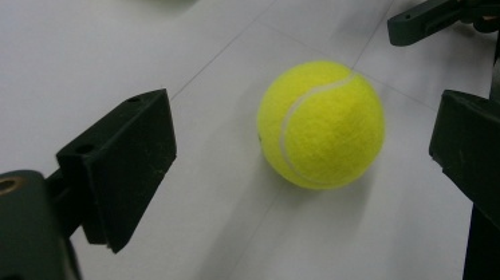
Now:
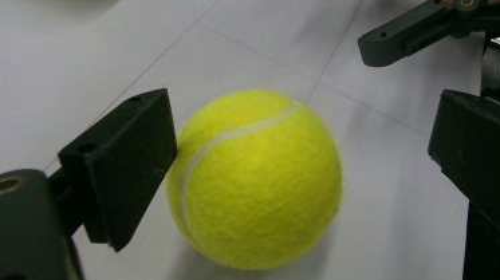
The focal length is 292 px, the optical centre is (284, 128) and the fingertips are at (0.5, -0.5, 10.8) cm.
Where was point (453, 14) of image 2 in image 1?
[463, 2]
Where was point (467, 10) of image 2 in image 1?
out of view
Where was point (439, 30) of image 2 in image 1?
[451, 14]
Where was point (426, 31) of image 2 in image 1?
[442, 15]
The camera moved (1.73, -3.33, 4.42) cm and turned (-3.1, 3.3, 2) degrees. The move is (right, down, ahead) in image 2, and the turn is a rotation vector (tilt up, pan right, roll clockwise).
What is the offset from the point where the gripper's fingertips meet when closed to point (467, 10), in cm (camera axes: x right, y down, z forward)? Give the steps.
In image 1: out of view, so can't triangulate
Depth ≈ 12.9 cm
Right of the camera = (x - centre x) * depth / focal length = (467 - 284) * 12.9 / 292 = 8.1 cm
Down from the camera = (y - centre y) * depth / focal length = (10 - 128) * 12.9 / 292 = -5.2 cm
From the fingertips = (right, down, depth) - fingertips = (8.1, -5.2, 12.9) - (0.5, -0.5, 10.8) = (7.6, -4.7, 2.1) cm
Between the fingers? no
